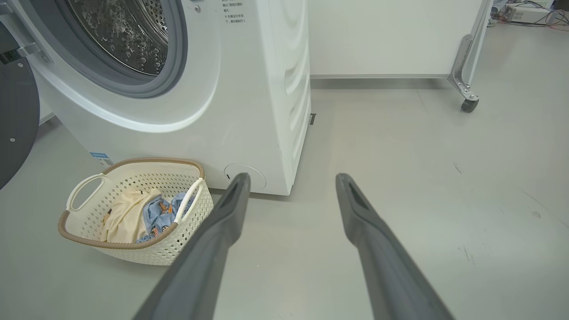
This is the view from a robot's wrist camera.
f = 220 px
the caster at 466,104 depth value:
76.2cm
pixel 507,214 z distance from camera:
47.4cm
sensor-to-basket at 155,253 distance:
42.5cm
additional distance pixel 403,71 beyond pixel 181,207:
46.0cm
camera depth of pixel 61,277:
49.1cm
